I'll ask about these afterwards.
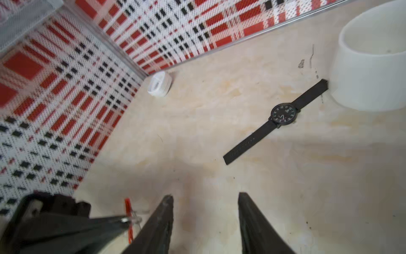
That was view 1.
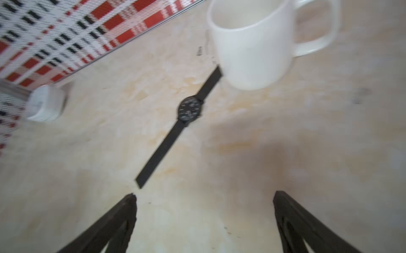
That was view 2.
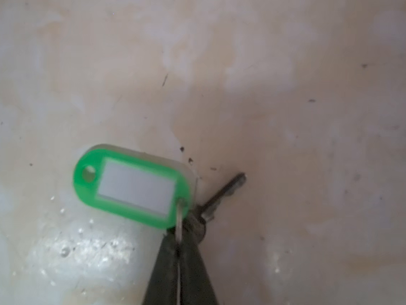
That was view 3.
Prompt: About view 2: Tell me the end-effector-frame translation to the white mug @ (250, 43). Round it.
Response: Move 0.04 m right, 0.09 m up and 0.09 m forward.

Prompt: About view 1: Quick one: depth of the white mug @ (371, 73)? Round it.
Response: Roughly 0.15 m.

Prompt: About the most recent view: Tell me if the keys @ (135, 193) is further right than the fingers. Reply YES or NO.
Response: NO

